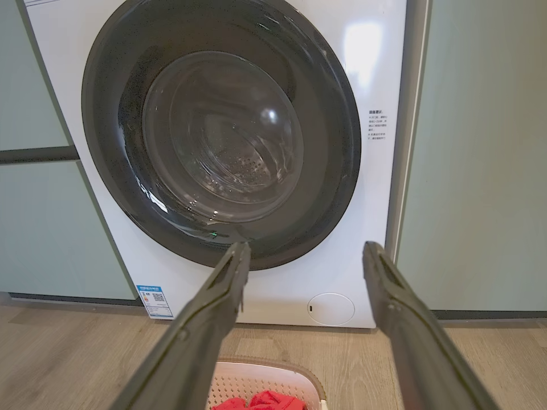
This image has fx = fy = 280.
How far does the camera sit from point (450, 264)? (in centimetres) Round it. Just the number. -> 56
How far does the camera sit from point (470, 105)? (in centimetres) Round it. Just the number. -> 43
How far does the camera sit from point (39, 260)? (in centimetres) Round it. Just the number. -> 77
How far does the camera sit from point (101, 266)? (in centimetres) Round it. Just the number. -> 74
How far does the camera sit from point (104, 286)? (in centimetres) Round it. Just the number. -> 77
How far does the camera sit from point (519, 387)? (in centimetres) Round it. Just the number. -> 51
